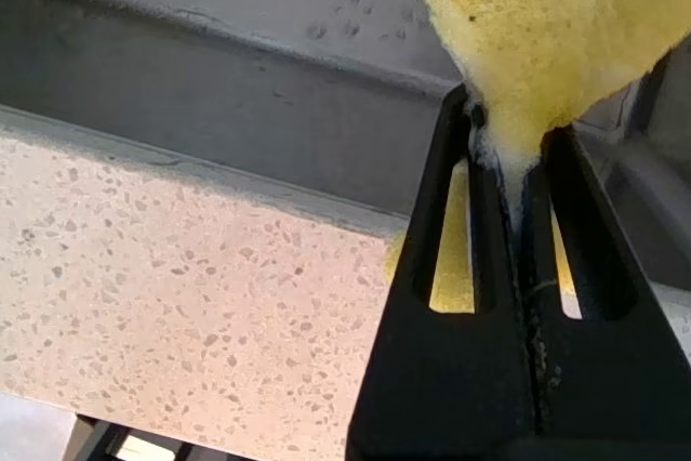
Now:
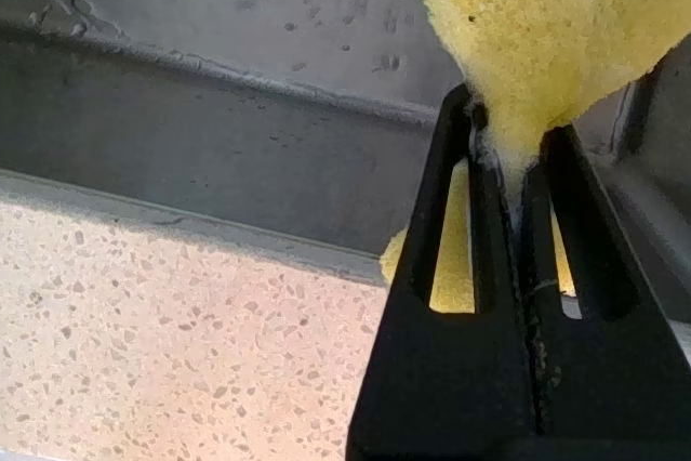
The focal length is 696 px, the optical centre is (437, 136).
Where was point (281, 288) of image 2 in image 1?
[277, 235]
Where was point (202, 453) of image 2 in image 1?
[190, 402]
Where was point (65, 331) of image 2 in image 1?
[56, 270]
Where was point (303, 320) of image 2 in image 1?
[298, 269]
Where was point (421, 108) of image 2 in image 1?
[427, 78]
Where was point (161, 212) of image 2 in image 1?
[158, 154]
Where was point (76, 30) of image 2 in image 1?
out of view
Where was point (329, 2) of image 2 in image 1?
out of view
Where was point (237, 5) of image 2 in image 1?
out of view
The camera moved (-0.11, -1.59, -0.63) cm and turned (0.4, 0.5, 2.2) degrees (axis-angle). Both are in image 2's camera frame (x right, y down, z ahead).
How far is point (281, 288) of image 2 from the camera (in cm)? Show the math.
In image 1: (277, 235)
Lens distortion: small
Corrected for the turn = (277, 235) rotated by (-0.4, -0.5, -2.2) degrees = (274, 246)
Disparity in y = 246 - 288 = -42 px
Pixels from centre = 246 - 136 = 110 px
Depth = (focal length * move down - pixels from centre * move ahead) / disparity = (696 * (-1.59) - 110 * (-0.63)) / (-42) = (-1106.64 - (-69.3)) / (-42) = -1037.34 / (-42) = 24.7 cm
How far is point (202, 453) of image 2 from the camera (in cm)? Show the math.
In image 1: (190, 402)
Lens distortion: small
Corrected for the turn = (190, 402) rotated by (-0.4, -0.5, -2.2) degrees = (193, 418)
Disparity in y = 418 - 453 = -35 px
Pixels from centre = 418 - 136 = 282 px
Depth = (focal length * move down - pixels from centre * move ahead) / disparity = (696 * (-1.59) - 282 * (-0.63)) / (-35) = (-1106.64 - (-177.66)) / (-35) = -928.98 / (-35) = 26.5 cm
